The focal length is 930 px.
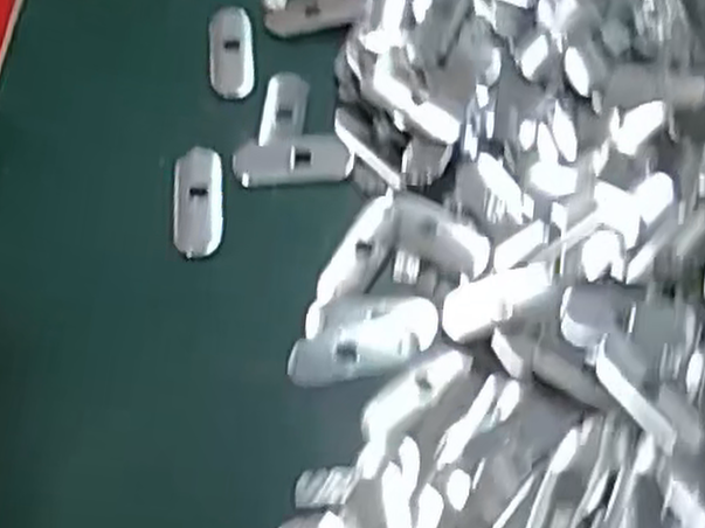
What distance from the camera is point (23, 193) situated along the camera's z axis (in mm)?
402

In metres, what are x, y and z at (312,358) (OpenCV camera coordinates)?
(-0.015, 0.036, 0.357)

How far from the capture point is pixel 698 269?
0.36 meters

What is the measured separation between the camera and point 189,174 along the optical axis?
1.316 ft

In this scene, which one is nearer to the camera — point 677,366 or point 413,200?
point 677,366

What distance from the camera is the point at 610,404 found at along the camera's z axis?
333mm

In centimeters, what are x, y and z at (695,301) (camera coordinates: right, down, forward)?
(13.1, 1.4, 34.9)

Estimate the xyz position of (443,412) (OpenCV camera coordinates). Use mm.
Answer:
(34, 55, 343)

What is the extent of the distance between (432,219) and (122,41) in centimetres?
17.4

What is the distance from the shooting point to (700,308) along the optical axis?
348 millimetres

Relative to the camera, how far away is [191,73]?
1.420 ft

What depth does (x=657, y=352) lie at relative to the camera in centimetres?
33.8

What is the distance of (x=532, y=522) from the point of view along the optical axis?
30.6cm

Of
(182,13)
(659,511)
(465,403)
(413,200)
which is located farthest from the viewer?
(182,13)

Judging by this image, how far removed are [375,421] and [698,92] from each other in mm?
198

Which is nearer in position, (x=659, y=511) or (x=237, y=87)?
(x=659, y=511)

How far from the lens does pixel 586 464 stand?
31.8 centimetres

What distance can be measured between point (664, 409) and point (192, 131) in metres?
0.23

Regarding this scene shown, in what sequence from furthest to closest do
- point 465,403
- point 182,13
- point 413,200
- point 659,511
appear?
point 182,13 > point 413,200 > point 465,403 > point 659,511

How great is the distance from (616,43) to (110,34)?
0.760 feet

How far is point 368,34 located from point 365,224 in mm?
103

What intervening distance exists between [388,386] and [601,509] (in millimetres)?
90
